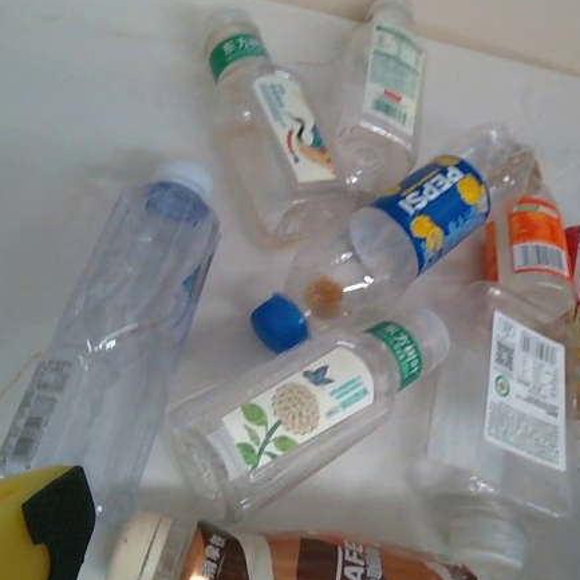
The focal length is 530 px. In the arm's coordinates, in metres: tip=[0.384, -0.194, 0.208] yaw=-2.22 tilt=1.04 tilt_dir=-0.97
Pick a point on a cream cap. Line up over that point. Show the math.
Cream cap: at (138, 556)
Going straight down, the gripper lands at: (176, 548)
Offset right in the image ≈ -0.014 m
Offset up in the image ≈ -0.003 m
Image right, in the arm's axes = (cos(yaw), sin(yaw)) = (cos(-2.22), sin(-2.22)) = (-0.605, -0.797)
Image up, in the arm's axes = (-sin(yaw), cos(yaw)) = (0.797, -0.605)
Move = offset right × image right + offset up × image up = -0.014 × (-0.605, -0.797) + (-0.003) × (0.797, -0.605) = (0.006, 0.013) m
Target = tip + move = (0.384, -0.194) + (0.006, 0.013) = (0.390, -0.181) m
Distance to move = √(0.006² + 0.013²) = 0.014 m
Lined up before the move (within 0.02 m)? 0.014 < 0.02, so yes
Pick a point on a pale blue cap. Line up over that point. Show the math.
Pale blue cap: at (186, 177)
Going straight down, the gripper lands at: (176, 548)
Offset right in the image ≈ -0.022 m
Offset up in the image ≈ 0.176 m
Image right, in the arm's axes = (cos(yaw), sin(yaw)) = (cos(-2.22), sin(-2.22)) = (-0.605, -0.797)
Image up, in the arm's axes = (-sin(yaw), cos(yaw)) = (0.797, -0.605)
Move = offset right × image right + offset up × image up = -0.022 × (-0.605, -0.797) + 0.176 × (0.797, -0.605) = (0.154, -0.089) m
Target = tip + move = (0.384, -0.194) + (0.154, -0.089) = (0.538, -0.283) m
Distance to move = √(0.154² + (-0.089)²) = 0.178 m
Lined up before the move (within 0.02 m)? 0.178 ≥ 0.02, so no
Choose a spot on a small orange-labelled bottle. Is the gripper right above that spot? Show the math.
Small orange-labelled bottle: at (529, 236)
Going straight down, the gripper lands at: (176, 548)
Offset right in the image ≈ 0.209 m
Offset up in the image ≈ 0.201 m
Image right, in the arm's axes = (cos(yaw), sin(yaw)) = (cos(-2.22), sin(-2.22)) = (-0.605, -0.797)
Image up, in the arm's axes = (-sin(yaw), cos(yaw)) = (0.797, -0.605)
Move = offset right × image right + offset up × image up = 0.209 × (-0.605, -0.797) + 0.201 × (0.797, -0.605) = (0.034, -0.288) m
Target = tip + move = (0.384, -0.194) + (0.034, -0.288) = (0.418, -0.482) m
Distance to move = √(0.034² + (-0.288)²) = 0.290 m
Lined up (within 0.02 m)? 0.290 ≥ 0.02, so no
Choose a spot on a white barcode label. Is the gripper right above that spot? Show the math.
White barcode label: at (523, 390)
Going straight down, the gripper lands at: (176, 548)
Offset right in the image ≈ 0.186 m
Offset up in the image ≈ 0.089 m
Image right, in the arm's axes = (cos(yaw), sin(yaw)) = (cos(-2.22), sin(-2.22)) = (-0.605, -0.797)
Image up, in the arm's axes = (-sin(yaw), cos(yaw)) = (0.797, -0.605)
Move = offset right × image right + offset up × image up = 0.186 × (-0.605, -0.797) + 0.089 × (0.797, -0.605) = (-0.042, -0.202) m
Target = tip + move = (0.384, -0.194) + (-0.042, -0.202) = (0.342, -0.396) m
Distance to move = √((-0.042)² + (-0.202)²) = 0.206 m
Lined up (within 0.02 m)? 0.206 ≥ 0.02, so no
